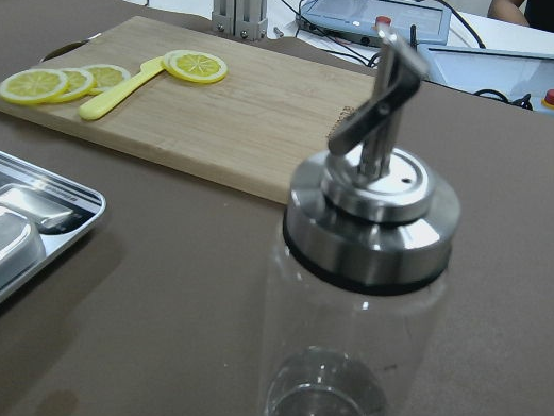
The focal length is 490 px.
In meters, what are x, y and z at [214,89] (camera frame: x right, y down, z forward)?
(-0.062, -0.118, 0.493)

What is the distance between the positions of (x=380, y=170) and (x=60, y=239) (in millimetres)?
247

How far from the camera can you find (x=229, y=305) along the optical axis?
31.3 centimetres

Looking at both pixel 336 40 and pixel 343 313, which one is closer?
pixel 343 313

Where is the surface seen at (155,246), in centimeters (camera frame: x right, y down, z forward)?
(-8.4, 2.7, 34.7)

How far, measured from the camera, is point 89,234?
0.351 m

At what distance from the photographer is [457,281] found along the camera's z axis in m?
0.344

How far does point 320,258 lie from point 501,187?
357 mm

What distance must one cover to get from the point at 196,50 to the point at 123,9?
192mm

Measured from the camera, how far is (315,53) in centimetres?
60.8

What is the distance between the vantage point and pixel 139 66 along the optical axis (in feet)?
1.696

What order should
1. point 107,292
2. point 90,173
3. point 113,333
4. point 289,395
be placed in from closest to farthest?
1. point 289,395
2. point 113,333
3. point 107,292
4. point 90,173

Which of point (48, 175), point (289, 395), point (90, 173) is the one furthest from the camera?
point (90, 173)

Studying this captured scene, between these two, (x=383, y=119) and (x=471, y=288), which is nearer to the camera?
(x=383, y=119)

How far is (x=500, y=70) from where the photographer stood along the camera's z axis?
2.707 ft

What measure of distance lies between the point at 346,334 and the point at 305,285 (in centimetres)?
2.0

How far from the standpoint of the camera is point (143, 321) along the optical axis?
0.300m

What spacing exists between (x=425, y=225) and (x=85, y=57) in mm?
486

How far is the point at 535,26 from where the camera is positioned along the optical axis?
139.4 centimetres

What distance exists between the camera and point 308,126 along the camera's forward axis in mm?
457

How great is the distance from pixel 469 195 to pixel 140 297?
28.4 cm

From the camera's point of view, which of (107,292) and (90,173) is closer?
(107,292)

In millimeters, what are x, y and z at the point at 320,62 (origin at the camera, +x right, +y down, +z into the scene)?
(53, -177, 592)
